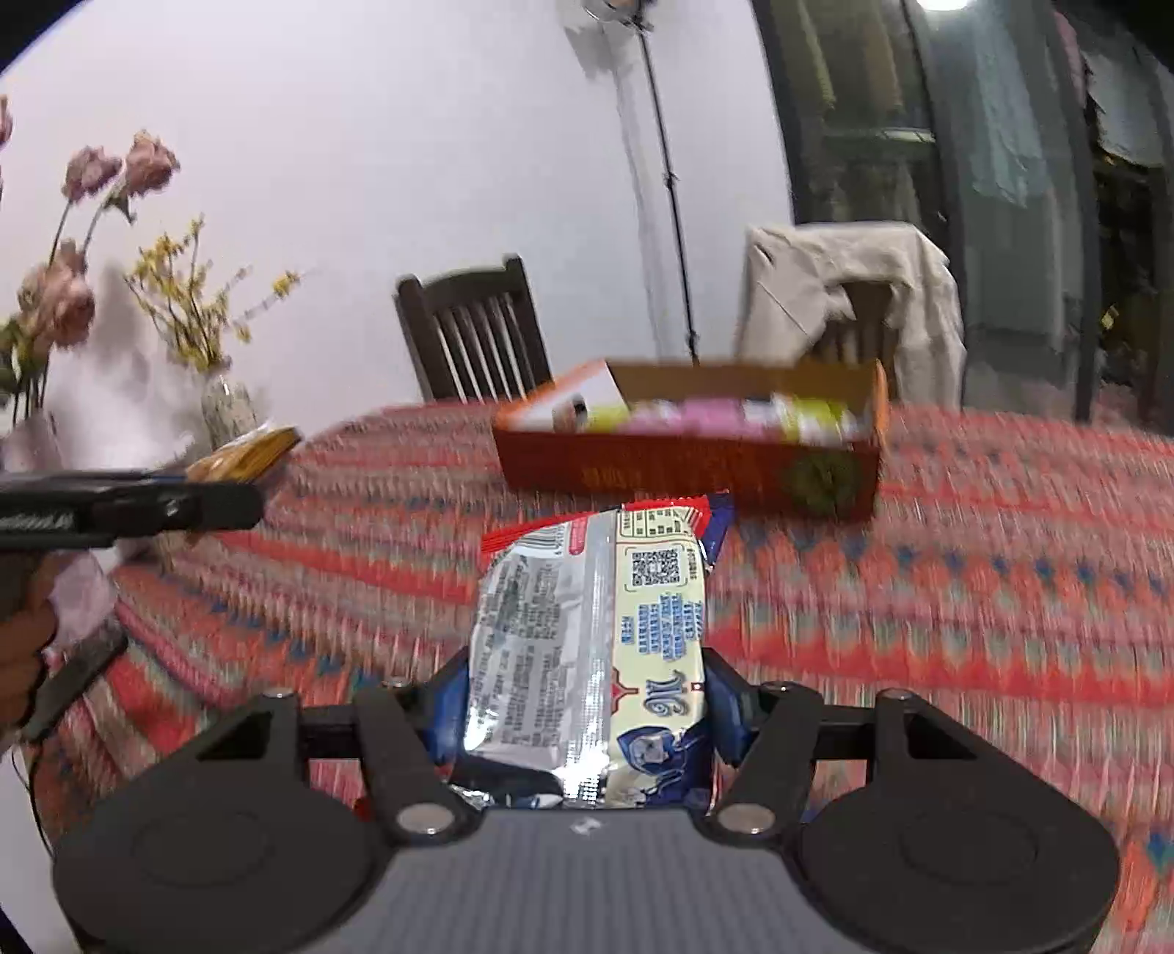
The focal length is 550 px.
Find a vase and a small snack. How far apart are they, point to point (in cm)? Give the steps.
Vase: at (226, 402), depth: about 54.5 cm
Small snack: at (585, 647), depth: about 12.9 cm
Difference across the image: about 48.0 cm
Depth difference = 54.5 - 12.9 = 41.6 cm
Total distance = sqrt(difference across the image^2 + depth difference^2) = sqrt(48.0^2 + 41.6^2) = 63.5 cm
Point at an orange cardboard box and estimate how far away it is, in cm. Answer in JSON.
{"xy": [784, 478], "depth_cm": 37.2}
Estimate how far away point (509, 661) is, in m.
0.13
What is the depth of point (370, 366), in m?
0.91
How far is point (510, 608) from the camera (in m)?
0.14
